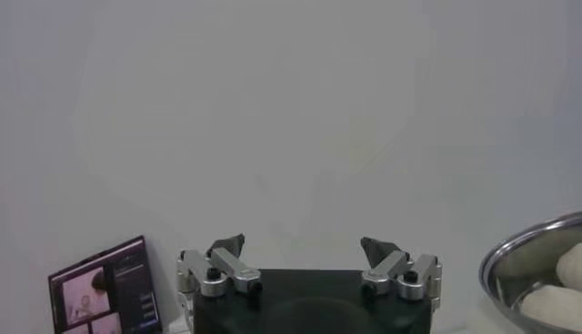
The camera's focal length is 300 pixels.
Q: Measure the straight-line distance from the laptop screen near (105, 290) to the point at (134, 199). Tell me briefly.
A: Roughly 0.261 m.
Q: camera to the point at (85, 270) longer than camera to the point at (562, 248)? Answer yes or no.
A: Yes
Q: Determine whether the laptop screen near (105, 290) is positioned at a distance of less than 0.6 m from the camera. Answer yes or no.
A: No
Q: quick q: the point at (134, 199) under 1.6 m from the cam? Answer yes or no.
A: Yes
Q: whether the point at (80, 319) is farther from the viewer than the point at (446, 44)
Answer yes or no.
A: Yes
Q: How far away from the viewer does the point at (409, 164) sit? Tell me briefly.
A: Roughly 0.639 m from the viewpoint.
Q: I'd like to know the distance between the point at (409, 164) and the point at (562, 248). Tell me briefly.
A: About 0.283 m.
Q: I'd like the distance from the camera to the point at (293, 221). Answer in a sentence.
A: The point at (293, 221) sits about 0.709 m away.
